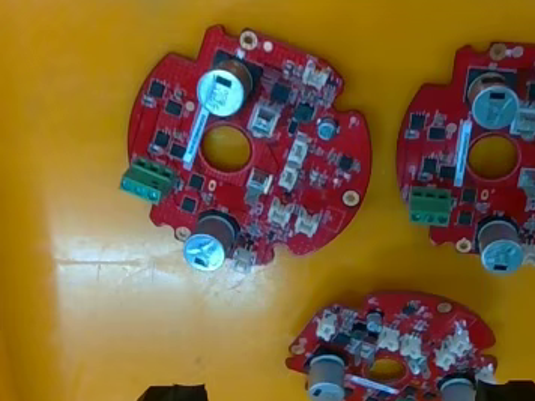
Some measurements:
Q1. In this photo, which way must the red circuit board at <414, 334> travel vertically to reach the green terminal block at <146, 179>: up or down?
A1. up

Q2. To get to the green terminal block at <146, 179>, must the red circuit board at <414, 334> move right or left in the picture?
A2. left

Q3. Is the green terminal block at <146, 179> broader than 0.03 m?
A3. no

